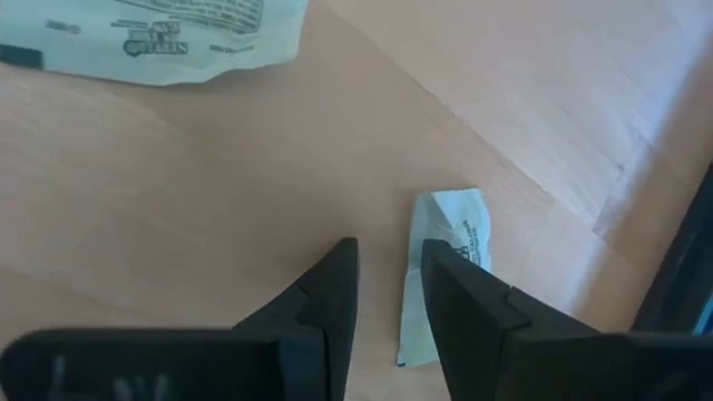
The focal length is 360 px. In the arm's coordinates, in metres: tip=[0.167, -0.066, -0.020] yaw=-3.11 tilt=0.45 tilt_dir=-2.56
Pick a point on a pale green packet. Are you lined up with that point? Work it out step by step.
Pale green packet: at (149, 42)
Spot straight below the gripper: (391, 261)
Offset right in the picture ≈ -0.060 m
Offset up in the picture ≈ 0.056 m
Picture right, in the arm's axes = (cos(yaw), sin(yaw)) = (cos(-3.11), sin(-3.11)) = (-1.000, -0.032)
Picture up, in the arm's axes = (-sin(yaw), cos(yaw)) = (0.032, -1.000)
Move = offset right × picture right + offset up × picture up = -0.060 × (-1.000, -0.032) + 0.056 × (0.032, -1.000) = (0.062, -0.054) m
New position = tip + move = (0.167, -0.066) + (0.062, -0.054) = (0.229, -0.120) m
Length of the move = √(0.062² + (-0.054)²) = 0.082 m
Lined up (within 0.02 m)? 0.082 ≥ 0.02, so no
